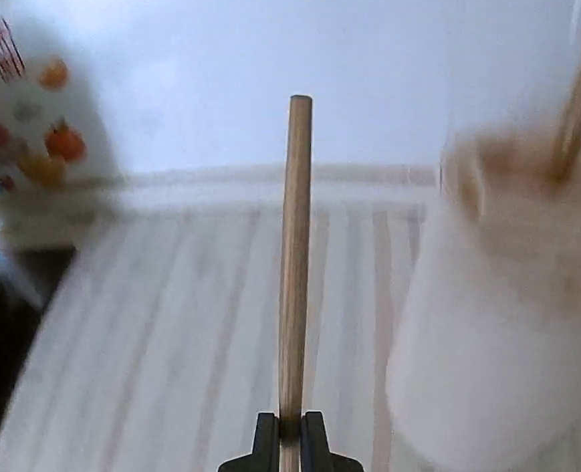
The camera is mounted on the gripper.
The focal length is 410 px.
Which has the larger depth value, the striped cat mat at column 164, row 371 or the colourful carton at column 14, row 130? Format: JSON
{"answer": "colourful carton"}
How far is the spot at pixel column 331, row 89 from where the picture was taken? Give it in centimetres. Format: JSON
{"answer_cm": 37.0}
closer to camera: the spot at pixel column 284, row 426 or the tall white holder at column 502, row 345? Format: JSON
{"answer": "spot at pixel column 284, row 426"}
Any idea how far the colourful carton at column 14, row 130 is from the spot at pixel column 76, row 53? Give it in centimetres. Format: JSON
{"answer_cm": 15.1}
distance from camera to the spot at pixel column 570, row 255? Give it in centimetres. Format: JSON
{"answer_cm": 14.0}
